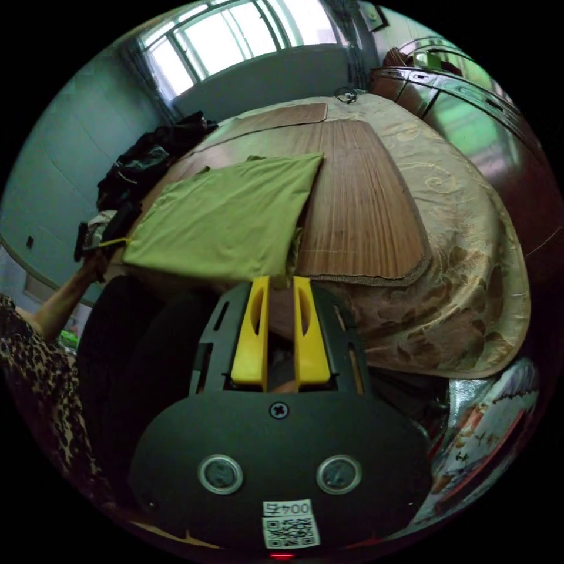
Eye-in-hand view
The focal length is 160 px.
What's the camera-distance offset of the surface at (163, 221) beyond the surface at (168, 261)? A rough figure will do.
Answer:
11 cm.
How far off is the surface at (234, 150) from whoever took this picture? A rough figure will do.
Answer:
58 cm.
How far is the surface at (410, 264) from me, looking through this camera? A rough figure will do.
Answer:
20 cm.
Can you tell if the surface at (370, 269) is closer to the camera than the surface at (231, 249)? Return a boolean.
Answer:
True
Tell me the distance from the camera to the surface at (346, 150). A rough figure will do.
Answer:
37 cm.
